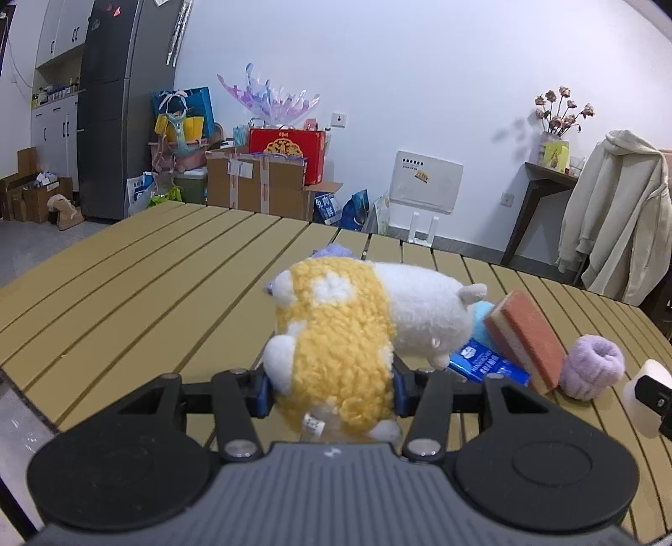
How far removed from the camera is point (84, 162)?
1.568 meters

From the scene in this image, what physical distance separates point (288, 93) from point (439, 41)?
104.0cm

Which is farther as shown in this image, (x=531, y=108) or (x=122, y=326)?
(x=531, y=108)

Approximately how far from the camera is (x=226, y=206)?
153.1 cm

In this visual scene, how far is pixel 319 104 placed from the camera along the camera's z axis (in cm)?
178.9

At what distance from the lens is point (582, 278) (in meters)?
0.800

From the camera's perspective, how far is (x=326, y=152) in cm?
177.1

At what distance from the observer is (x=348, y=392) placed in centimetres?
10.7

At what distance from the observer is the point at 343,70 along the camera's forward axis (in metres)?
1.664

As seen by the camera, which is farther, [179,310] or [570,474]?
[179,310]

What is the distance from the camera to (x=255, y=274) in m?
0.408

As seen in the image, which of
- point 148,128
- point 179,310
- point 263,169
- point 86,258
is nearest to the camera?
point 179,310

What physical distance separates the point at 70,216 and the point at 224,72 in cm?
151.9

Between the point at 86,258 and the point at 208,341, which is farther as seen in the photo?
the point at 86,258

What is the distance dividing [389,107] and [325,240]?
159.3 centimetres

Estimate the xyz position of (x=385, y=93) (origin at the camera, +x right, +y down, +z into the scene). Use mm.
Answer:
(322, -1168, 1695)

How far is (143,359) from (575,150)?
7.822ft

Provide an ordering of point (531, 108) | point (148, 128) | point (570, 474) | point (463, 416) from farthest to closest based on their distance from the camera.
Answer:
point (148, 128) > point (531, 108) > point (463, 416) > point (570, 474)

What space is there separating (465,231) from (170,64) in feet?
8.026

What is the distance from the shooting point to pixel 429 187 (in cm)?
191.7

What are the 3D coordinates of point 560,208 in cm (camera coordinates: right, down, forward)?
(161.1, -50.6, 176.9)

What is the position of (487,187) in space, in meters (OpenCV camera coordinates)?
(1.022, -0.618, 1.849)

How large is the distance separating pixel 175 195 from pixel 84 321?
1.735 meters
